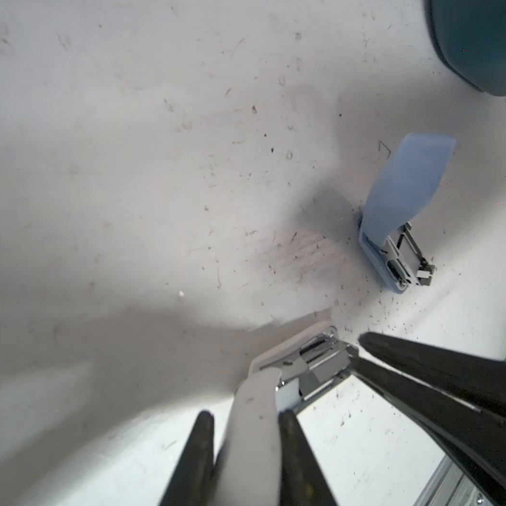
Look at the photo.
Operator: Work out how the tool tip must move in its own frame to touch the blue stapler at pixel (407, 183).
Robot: Right: 2.4 in, up: 2.1 in, forward: 2.0 in.
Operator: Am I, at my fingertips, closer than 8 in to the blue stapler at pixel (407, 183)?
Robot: Yes.
